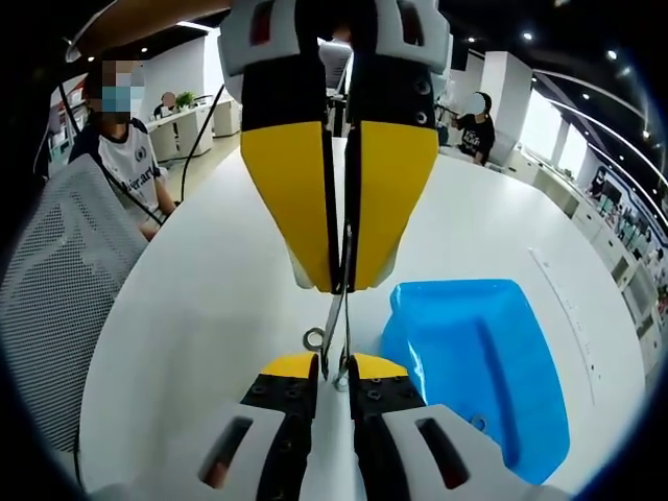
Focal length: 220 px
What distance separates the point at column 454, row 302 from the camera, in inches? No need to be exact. 6 in.
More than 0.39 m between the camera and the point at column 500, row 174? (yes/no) Yes.
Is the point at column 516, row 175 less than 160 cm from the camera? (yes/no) No.
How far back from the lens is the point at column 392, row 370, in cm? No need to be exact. 8 cm.
